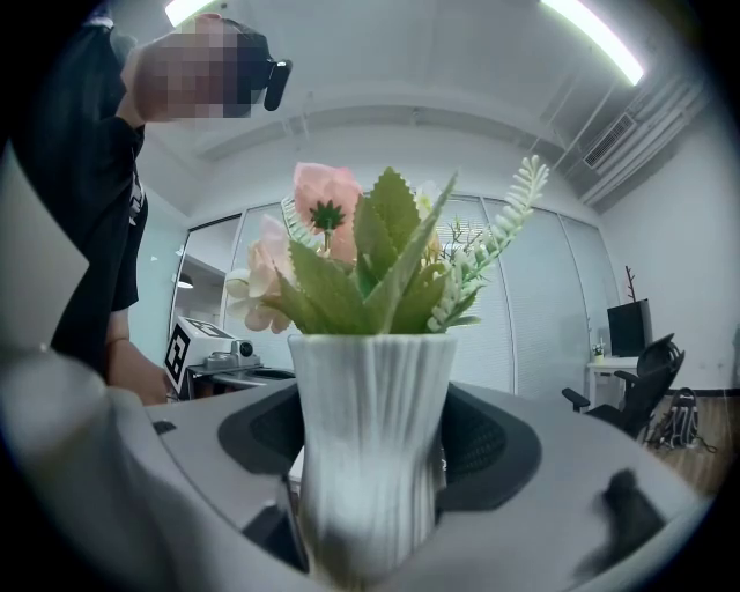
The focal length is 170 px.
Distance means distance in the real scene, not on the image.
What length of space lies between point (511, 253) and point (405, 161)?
1.314 m

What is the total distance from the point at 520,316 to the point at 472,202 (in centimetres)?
106.8

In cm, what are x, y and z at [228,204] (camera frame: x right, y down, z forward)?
(-156.5, -99.2, 144.9)

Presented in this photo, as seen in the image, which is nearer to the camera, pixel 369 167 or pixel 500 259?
pixel 500 259

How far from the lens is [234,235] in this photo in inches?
54.70

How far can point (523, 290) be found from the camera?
114.1cm

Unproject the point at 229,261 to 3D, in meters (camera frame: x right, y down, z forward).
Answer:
(-1.270, -0.296, 1.286)

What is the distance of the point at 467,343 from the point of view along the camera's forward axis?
1.081 metres

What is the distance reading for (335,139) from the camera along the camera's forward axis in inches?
62.33

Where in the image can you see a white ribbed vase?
(370, 431)

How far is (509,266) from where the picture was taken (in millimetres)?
1192

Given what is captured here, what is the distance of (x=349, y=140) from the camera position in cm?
156.7

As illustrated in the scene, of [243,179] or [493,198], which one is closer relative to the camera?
[493,198]

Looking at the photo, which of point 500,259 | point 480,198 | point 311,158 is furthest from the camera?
point 311,158

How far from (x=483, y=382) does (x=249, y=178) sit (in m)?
2.950

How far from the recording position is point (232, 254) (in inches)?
50.54

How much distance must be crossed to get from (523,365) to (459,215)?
131.3 cm

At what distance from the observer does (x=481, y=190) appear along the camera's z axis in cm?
135.8
